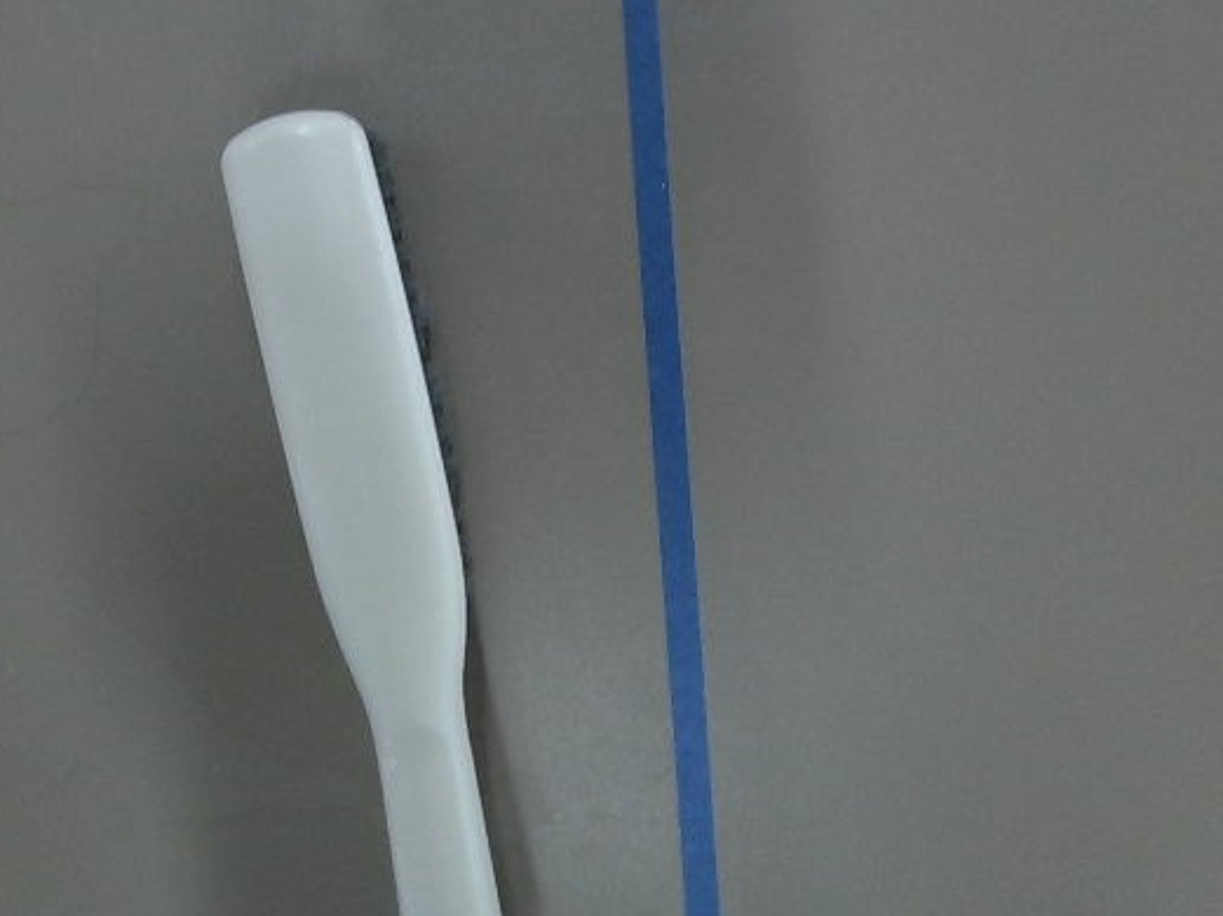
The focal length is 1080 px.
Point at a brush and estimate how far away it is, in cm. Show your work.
Pixel: (334, 318)
Edges: (306, 533), (450, 501)
Size in pixels = √((450 - 306)² + (533 - 501)²) = 148 px
Real size ≈ 4.2 cm
Depth = focal length × real size / size in pixels = 1080 × 4.2 / 148 = 30.6 cm
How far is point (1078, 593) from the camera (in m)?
0.316
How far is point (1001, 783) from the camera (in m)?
0.320
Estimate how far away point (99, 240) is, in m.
0.332
